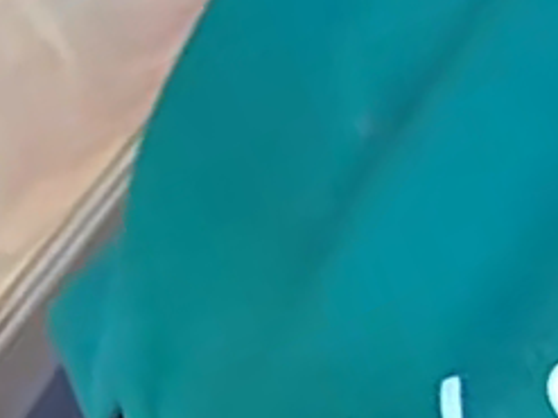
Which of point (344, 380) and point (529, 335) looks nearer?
point (529, 335)

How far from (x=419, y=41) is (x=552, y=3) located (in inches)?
1.72

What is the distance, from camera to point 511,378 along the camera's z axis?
28.5cm

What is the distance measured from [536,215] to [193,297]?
0.469 feet

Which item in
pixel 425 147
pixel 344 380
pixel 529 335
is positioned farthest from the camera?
pixel 344 380

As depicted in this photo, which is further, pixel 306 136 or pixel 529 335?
pixel 306 136

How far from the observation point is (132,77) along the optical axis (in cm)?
105.2

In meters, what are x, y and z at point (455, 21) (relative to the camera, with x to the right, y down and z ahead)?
(0.039, -0.042, 0.300)

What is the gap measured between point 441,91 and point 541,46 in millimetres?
32

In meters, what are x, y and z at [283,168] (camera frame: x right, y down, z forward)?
(0.001, -0.011, 0.362)

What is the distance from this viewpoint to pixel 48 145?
1018 mm

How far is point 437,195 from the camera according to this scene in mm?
306

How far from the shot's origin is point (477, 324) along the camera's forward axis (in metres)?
0.30

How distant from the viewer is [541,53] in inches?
10.93

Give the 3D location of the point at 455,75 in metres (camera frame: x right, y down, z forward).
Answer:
(0.039, -0.030, 0.300)

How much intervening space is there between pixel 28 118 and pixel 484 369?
2.510 feet

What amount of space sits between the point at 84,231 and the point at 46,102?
0.10m

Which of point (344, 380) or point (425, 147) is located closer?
point (425, 147)

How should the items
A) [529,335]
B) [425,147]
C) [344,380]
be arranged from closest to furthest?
[529,335] < [425,147] < [344,380]

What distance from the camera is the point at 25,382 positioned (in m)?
1.40

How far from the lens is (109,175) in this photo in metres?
1.03

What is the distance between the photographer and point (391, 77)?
0.32m
